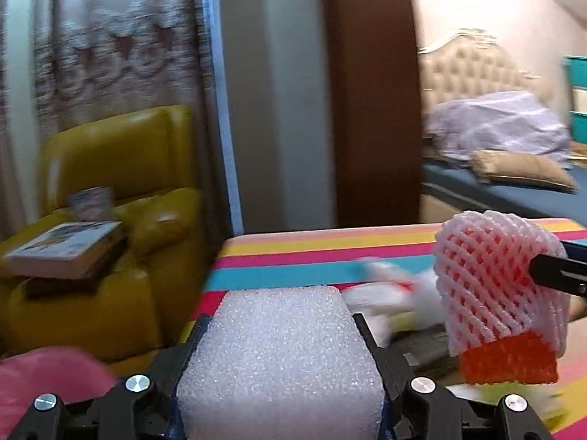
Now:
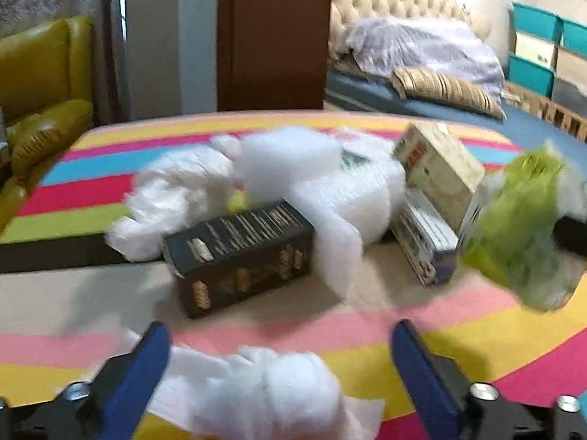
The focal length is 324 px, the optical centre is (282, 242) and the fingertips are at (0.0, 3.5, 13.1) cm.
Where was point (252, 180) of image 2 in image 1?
[421, 308]
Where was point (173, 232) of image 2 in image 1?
[383, 347]
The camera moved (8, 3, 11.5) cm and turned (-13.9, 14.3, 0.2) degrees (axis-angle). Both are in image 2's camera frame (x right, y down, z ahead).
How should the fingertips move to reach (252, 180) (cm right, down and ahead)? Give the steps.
In image 1: (421, 308)
Lens distortion: too large to triangulate
Depth by eye ≈ 22.8 cm
Right of the camera ≈ -2.2 cm
Down from the camera ≈ -4.5 cm
From the fingertips = (right, down, depth) - fingertips = (-2.2, -4.5, 22.8) - (0.0, 3.5, 13.1) = (-2.2, -8.0, 9.7) cm
Between the fingers? no
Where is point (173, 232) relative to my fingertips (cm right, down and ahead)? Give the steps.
In image 1: (383, 347)
Lens distortion: too large to triangulate
Depth by eye ≈ 18.2 cm
Right of the camera ≈ -6.3 cm
Down from the camera ≈ -0.6 cm
From the fingertips = (right, down, depth) - fingertips = (-6.3, -0.6, 18.2) - (0.0, 3.5, 13.1) = (-6.3, -4.1, 5.1) cm
Between the fingers? no
